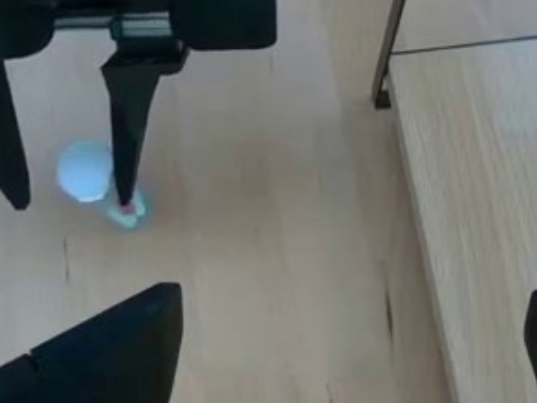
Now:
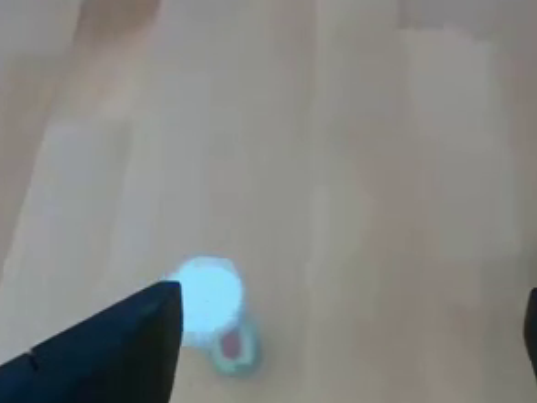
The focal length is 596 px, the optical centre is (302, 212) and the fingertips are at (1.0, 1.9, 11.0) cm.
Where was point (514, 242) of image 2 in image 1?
[334, 103]
